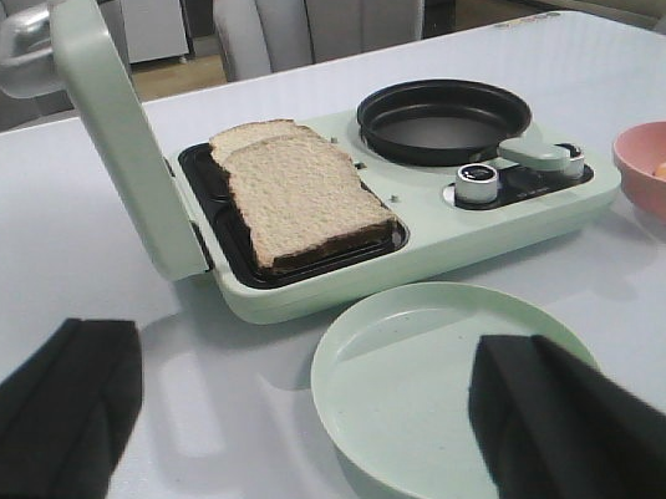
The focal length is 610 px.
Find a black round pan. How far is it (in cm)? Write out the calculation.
Pixel: (422, 122)
Edge pixels: (359, 123), (528, 123)
Apparent span = 528 − 359 = 169 px
Real span ≈ 15.8 cm
Distance = focal length × real span / apparent span = 610 × 15.8 / 169 = 57.0 cm
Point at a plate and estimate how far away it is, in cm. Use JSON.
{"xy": [391, 367], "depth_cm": 42.2}
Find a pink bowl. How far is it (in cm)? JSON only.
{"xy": [646, 146], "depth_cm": 58.3}
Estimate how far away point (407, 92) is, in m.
0.654
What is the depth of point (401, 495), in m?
0.339
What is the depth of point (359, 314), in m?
0.448
